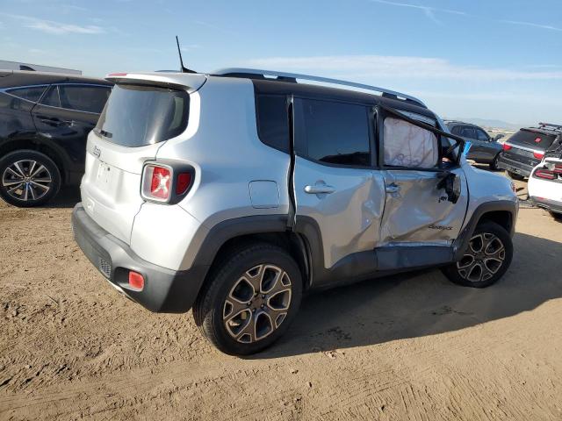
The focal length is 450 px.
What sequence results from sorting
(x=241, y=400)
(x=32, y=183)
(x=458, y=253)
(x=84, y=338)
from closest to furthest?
(x=241, y=400), (x=84, y=338), (x=458, y=253), (x=32, y=183)

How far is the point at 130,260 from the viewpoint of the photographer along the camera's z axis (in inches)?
103

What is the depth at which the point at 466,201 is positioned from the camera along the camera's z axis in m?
4.12

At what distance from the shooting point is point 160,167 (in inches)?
100

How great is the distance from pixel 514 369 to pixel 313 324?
143 centimetres

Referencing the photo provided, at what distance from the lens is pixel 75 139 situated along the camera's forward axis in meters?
6.08

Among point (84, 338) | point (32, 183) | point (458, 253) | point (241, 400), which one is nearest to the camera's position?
point (241, 400)

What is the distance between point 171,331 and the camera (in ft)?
10.6

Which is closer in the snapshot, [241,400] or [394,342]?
[241,400]

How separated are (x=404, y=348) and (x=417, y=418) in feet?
2.44

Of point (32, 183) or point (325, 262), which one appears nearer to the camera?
point (325, 262)

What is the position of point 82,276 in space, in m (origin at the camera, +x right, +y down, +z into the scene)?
(-1.76, 0.59, 3.96)

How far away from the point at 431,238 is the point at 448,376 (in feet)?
4.50

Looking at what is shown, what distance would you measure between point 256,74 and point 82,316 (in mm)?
2173

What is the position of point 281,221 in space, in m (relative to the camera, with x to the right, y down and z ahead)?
(0.00, 0.07, 2.83)

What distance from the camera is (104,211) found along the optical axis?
9.70ft

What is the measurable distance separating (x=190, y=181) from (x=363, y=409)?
5.38 ft

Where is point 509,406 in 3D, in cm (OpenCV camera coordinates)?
(138, 119, 271)

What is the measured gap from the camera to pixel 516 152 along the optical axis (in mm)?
12734

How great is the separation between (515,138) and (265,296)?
1260cm

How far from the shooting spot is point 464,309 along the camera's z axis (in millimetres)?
4012

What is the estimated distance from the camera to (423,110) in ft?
13.2
